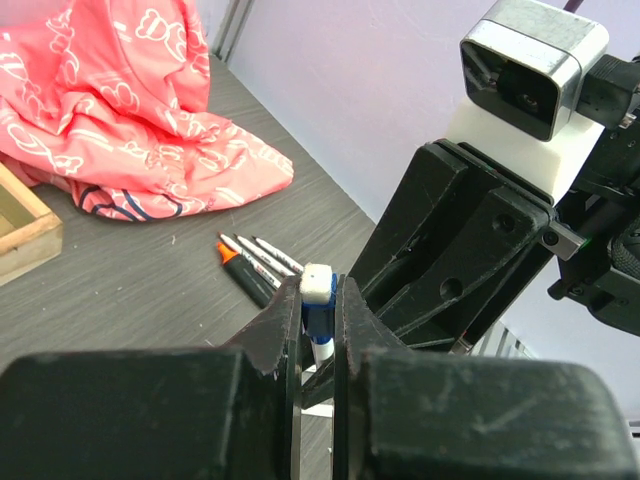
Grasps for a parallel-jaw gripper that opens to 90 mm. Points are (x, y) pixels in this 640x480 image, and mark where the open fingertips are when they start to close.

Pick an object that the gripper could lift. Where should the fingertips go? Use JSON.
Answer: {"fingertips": [[225, 281], [252, 251]]}

